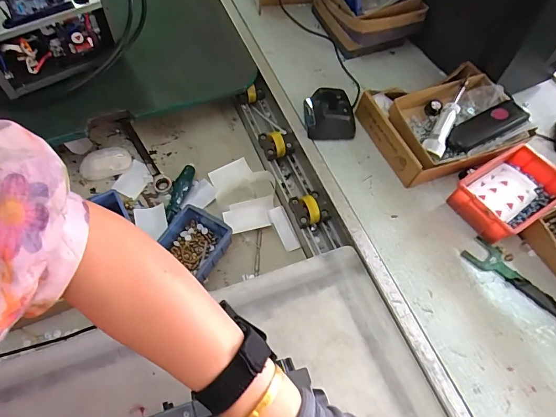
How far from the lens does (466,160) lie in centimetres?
61.4

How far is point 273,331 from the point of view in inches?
20.09

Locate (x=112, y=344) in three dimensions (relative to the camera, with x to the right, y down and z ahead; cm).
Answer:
(-22.1, 18.0, 47.4)

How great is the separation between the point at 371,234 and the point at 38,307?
45.9 cm

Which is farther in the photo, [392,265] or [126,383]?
[392,265]

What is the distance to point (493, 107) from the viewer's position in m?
0.65

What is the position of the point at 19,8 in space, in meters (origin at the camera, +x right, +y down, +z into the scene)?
(-0.401, -0.310, 0.529)

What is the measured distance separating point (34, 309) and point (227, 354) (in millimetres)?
130

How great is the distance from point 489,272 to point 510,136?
21.7cm

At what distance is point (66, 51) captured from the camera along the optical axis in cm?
63.0

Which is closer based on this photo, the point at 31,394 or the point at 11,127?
the point at 11,127

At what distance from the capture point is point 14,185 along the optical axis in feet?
0.55

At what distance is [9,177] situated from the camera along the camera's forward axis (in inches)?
6.59

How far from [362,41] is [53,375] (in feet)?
2.44

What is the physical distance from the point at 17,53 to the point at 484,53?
0.79 m

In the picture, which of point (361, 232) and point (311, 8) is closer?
point (361, 232)

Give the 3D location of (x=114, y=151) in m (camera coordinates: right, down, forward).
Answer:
(-0.314, -0.109, 0.678)

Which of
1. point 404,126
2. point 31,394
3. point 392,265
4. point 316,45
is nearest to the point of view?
point 31,394

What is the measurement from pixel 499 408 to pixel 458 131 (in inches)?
15.44

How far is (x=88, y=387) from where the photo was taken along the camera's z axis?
0.45 meters

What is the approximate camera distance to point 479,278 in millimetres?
564

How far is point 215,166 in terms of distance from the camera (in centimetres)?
70.5

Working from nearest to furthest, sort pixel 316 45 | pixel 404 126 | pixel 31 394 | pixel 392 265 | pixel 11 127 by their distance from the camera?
pixel 11 127 → pixel 31 394 → pixel 392 265 → pixel 404 126 → pixel 316 45
